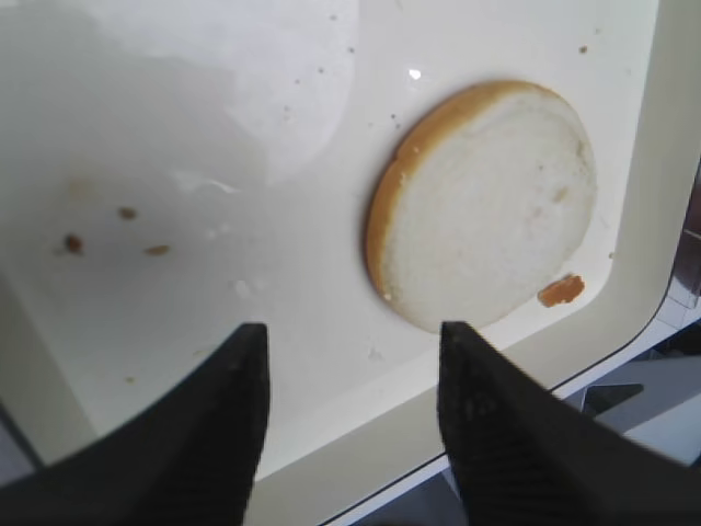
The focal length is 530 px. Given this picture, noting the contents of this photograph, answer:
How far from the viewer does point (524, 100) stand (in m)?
0.172

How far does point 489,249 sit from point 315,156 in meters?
0.076

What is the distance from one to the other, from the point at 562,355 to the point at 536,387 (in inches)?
7.18

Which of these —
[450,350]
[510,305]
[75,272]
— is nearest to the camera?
[450,350]

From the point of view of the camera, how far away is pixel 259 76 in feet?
0.457

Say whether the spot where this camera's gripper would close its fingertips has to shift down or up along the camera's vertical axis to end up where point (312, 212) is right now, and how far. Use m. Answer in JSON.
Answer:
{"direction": "up", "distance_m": 0.036}

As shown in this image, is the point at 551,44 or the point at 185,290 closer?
the point at 185,290

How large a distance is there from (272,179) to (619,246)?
0.185m

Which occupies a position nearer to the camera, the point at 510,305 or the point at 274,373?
the point at 274,373

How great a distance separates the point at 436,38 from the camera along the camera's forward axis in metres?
0.159

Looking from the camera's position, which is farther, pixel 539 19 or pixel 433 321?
pixel 433 321

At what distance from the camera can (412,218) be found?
0.171m

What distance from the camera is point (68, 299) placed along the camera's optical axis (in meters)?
0.142

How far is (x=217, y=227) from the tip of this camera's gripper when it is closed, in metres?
0.060

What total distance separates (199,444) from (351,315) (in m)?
0.124

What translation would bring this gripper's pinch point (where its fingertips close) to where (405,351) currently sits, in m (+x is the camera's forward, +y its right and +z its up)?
(0.098, 0.021, -0.018)

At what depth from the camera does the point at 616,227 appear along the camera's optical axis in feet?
0.832

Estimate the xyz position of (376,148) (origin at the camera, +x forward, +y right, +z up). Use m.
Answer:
(0.167, 0.008, 0.028)

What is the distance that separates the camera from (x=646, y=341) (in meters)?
0.327

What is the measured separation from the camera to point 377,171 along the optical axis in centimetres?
17.1

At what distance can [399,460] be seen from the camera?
0.219 meters

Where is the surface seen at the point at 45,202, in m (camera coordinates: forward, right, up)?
(0.129, -0.073, 0.009)

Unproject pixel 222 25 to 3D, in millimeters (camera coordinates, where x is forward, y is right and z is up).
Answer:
(130, -31, 51)

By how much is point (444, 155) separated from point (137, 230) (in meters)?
0.091

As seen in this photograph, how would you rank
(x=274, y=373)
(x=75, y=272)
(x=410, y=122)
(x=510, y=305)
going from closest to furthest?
(x=75, y=272), (x=410, y=122), (x=274, y=373), (x=510, y=305)

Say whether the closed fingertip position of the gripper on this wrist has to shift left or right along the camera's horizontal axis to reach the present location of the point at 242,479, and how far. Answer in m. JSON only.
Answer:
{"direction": "left", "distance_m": 0.020}

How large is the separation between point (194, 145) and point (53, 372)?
7.4 cm
